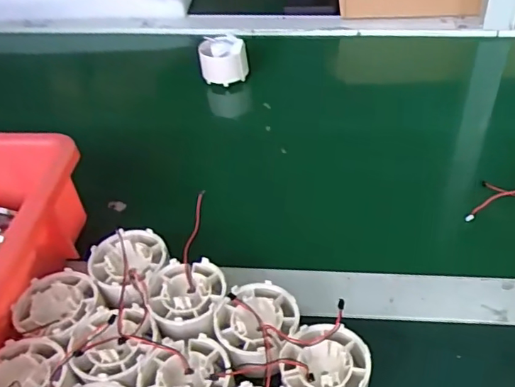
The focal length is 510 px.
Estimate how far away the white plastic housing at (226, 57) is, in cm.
57.1
